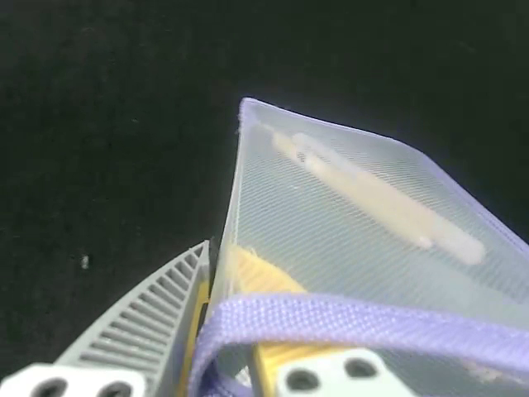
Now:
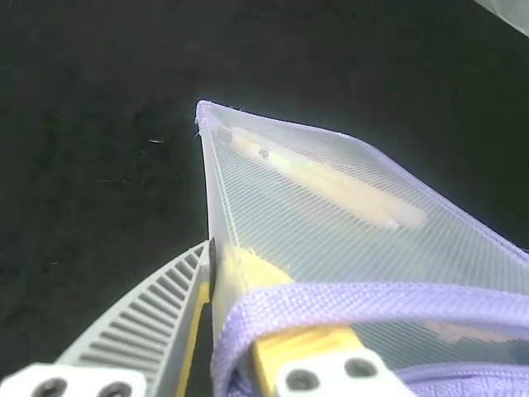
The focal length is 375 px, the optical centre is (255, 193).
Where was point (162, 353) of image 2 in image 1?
on the gripper
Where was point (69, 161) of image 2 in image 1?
out of view
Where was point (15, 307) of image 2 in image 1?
out of view
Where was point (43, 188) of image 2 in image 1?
out of view
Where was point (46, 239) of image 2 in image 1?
out of view
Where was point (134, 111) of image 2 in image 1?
out of view
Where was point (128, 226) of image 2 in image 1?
out of view
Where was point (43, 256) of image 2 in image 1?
out of view
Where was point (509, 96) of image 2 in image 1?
out of view
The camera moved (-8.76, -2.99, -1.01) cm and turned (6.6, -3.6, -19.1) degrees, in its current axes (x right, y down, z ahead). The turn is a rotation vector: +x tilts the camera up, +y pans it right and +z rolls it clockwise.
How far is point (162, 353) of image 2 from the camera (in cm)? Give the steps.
Same point in image 1: it moves with the camera, so can't triangulate
Depth by eye ≈ 8.2 cm
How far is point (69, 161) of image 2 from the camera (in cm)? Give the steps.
Same point in image 1: out of view, so can't triangulate
Depth by eye ≈ 27.0 cm
